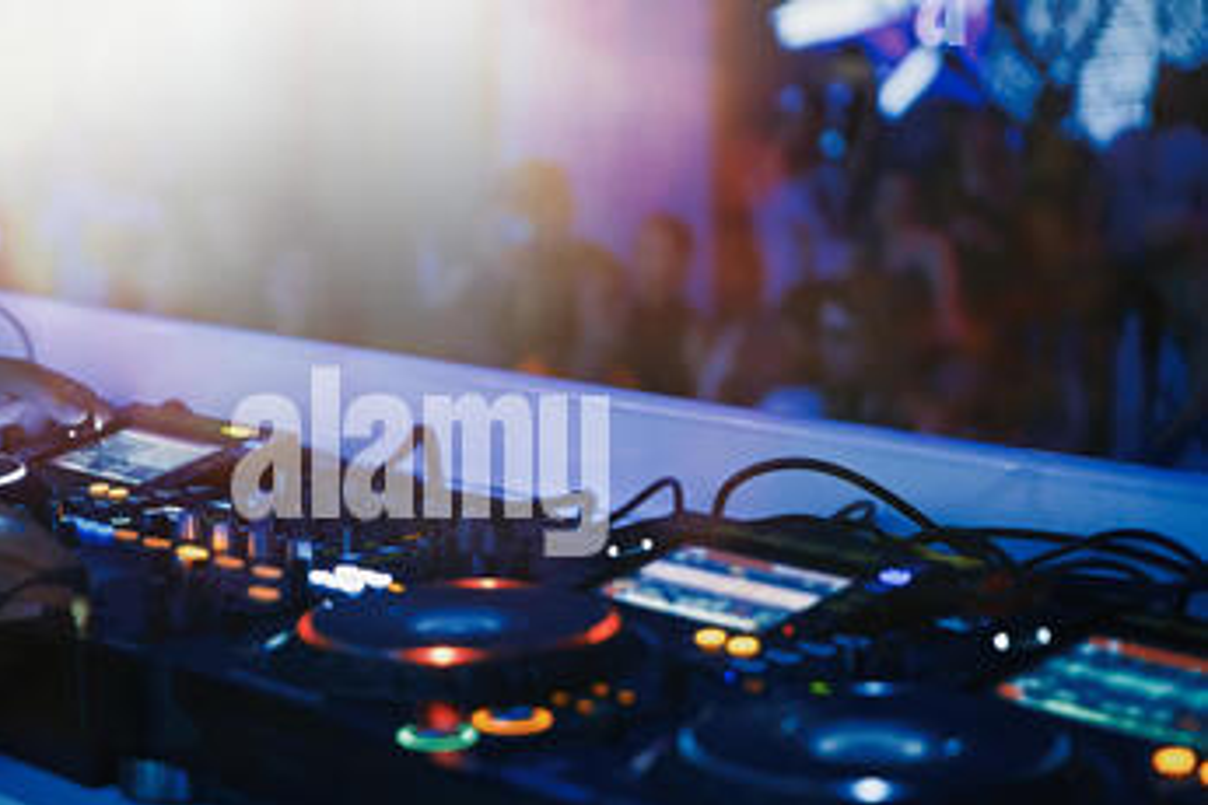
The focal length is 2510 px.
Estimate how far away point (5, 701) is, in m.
1.57
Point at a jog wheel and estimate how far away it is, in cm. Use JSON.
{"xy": [873, 768], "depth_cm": 123.8}
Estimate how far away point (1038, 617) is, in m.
1.51
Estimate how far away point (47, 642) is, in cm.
153.8
